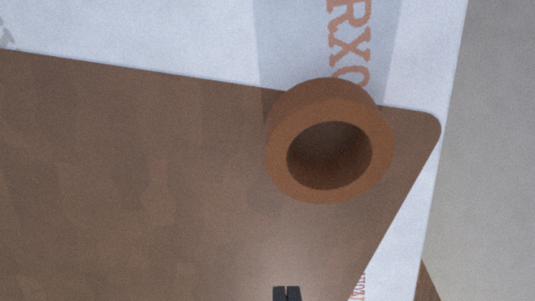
gripper lateral delta to the roll of tape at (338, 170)	Right 25 mm
the roll of tape depth estimate	137 mm
remaining stroke from the jaw tips to the spot at (29, 242)	56 mm
the spot at (349, 214) left/right of gripper	Right
left/right shift for the spot at (183, 159)	Left 42 mm
